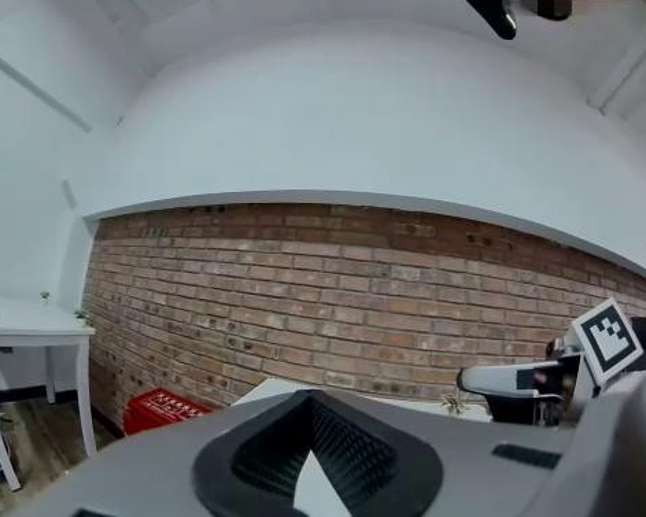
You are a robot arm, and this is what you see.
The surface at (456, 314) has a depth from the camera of 670 mm.
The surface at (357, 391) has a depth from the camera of 635 mm.
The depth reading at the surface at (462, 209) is 658 mm.
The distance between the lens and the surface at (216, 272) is 827 mm.
